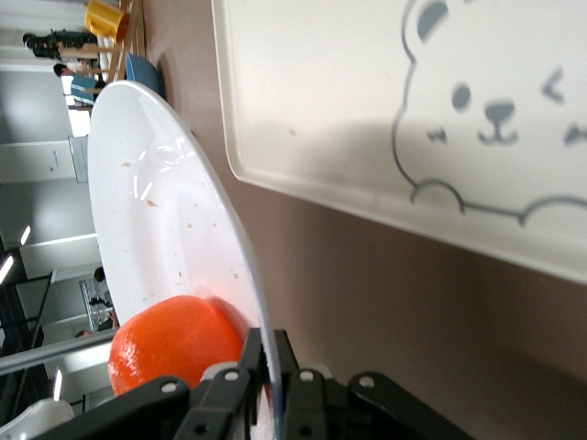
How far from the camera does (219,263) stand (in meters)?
0.199

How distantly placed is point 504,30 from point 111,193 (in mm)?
245

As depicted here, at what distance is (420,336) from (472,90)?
0.130m

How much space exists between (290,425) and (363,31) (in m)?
0.191

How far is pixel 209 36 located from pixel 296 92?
226 millimetres

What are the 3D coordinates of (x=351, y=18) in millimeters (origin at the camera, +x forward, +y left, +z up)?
(200, -32, 115)

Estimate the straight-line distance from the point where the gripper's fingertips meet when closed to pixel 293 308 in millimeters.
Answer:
176

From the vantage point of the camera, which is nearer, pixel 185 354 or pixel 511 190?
pixel 511 190

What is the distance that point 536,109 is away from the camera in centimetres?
12.4

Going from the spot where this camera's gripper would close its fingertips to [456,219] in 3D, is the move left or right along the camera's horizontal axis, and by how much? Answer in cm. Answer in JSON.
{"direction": "right", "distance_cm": 8.4}

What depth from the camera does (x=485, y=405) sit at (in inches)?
6.63

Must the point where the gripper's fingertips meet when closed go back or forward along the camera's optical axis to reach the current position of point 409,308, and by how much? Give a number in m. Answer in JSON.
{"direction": "forward", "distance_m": 0.038}

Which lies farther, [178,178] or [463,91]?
[178,178]

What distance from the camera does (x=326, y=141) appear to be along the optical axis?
241 millimetres

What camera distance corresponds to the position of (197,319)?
187 millimetres

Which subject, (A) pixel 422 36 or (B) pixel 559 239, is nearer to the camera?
(B) pixel 559 239

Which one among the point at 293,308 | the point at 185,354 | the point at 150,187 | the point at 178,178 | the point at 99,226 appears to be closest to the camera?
the point at 185,354

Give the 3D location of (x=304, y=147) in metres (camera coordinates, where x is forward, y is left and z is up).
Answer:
(0.268, -0.007, 0.056)

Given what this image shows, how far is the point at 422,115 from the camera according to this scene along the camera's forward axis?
0.551 feet

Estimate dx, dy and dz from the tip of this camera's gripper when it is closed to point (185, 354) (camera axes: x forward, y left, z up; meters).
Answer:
(0.009, 0.043, -0.005)

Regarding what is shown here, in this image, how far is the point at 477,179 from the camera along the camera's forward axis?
14.9cm

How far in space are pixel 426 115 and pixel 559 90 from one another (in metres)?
0.057

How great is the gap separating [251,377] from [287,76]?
0.732 ft

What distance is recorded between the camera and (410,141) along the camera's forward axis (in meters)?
0.178

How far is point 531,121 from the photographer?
126mm

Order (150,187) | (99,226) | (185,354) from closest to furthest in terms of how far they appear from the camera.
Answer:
(185,354), (150,187), (99,226)

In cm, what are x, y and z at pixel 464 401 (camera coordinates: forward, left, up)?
(17.9, -8.6, -9.2)
